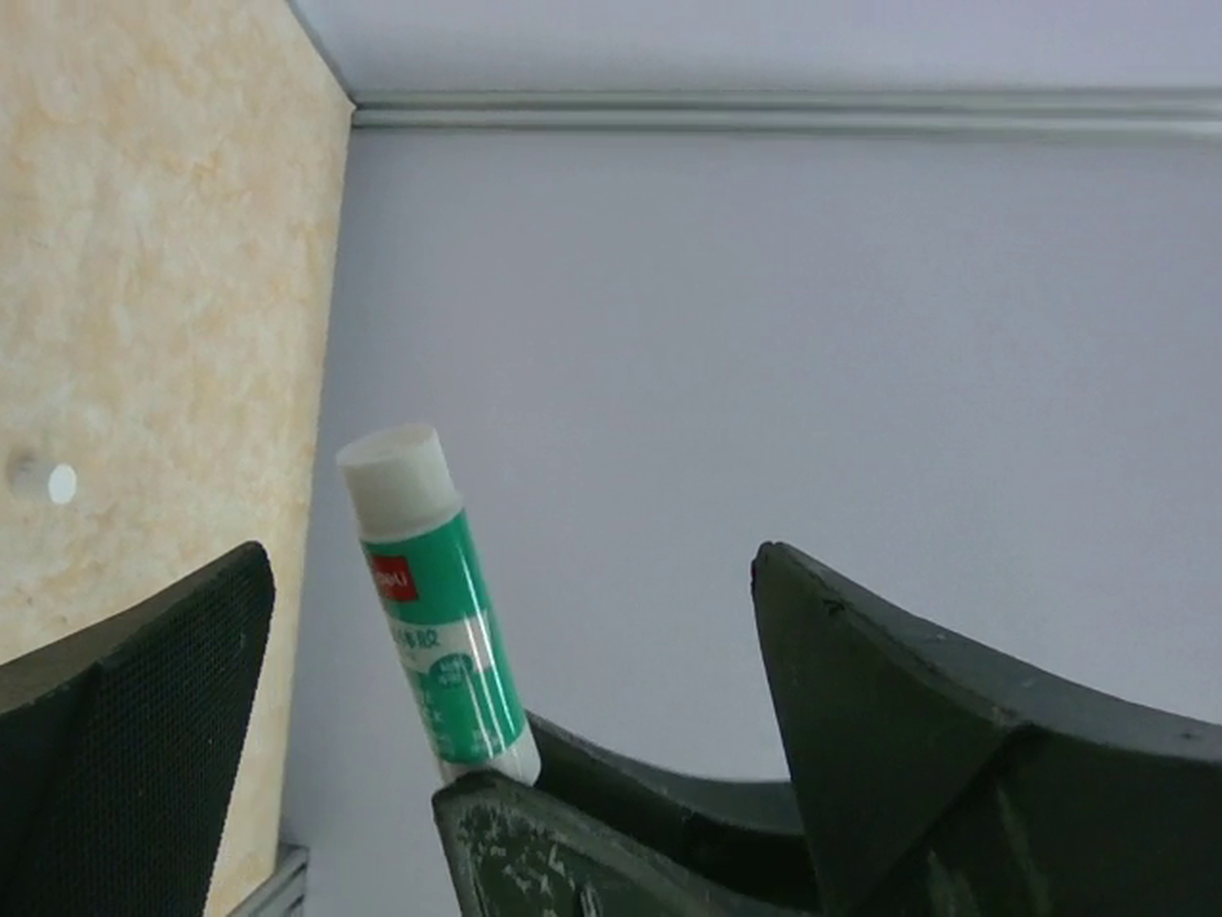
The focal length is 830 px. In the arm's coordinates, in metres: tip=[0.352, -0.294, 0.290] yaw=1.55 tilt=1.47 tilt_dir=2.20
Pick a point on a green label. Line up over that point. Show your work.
Green label: pixel (424, 568)
Going straight down, the gripper lands at: (476, 563)
Offset right in the picture ≈ -0.010 m
Offset up in the picture ≈ 0.002 m
Picture right, in the arm's axes = (cos(yaw), sin(yaw)) = (cos(1.55), sin(1.55)) = (0.021, 1.000)
Picture up, in the arm's axes = (-sin(yaw), cos(yaw)) = (-1.000, 0.021)
Move = offset right × picture right + offset up × picture up = -0.010 × (0.021, 1.000) + 0.002 × (-1.000, 0.021) = (-0.002, -0.010) m
New position = tip + move = (0.352, -0.294) + (-0.002, -0.010) = (0.350, -0.304) m
Length of the move = √((-0.002)² + (-0.010)²) = 0.010 m
Lined up to begin with (within 0.02 m)? 0.010 < 0.02, so yes
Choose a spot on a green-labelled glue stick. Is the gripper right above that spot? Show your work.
Green-labelled glue stick: pixel (396, 472)
Going straight down, the gripper lands at: (476, 563)
Offset right in the picture ≈ -0.012 m
Offset up in the picture ≈ 0.019 m
Picture right, in the arm's axes = (cos(yaw), sin(yaw)) = (cos(1.55), sin(1.55)) = (0.021, 1.000)
Picture up, in the arm's axes = (-sin(yaw), cos(yaw)) = (-1.000, 0.021)
Move = offset right × picture right + offset up × picture up = -0.012 × (0.021, 1.000) + 0.019 × (-1.000, 0.021) = (-0.019, -0.012) m
New position = tip + move = (0.352, -0.294) + (-0.019, -0.012) = (0.333, -0.306) m
Length of the move = √((-0.019)² + (-0.012)²) = 0.022 m
Lined up (within 0.02 m)? 0.022 ≥ 0.02, so no
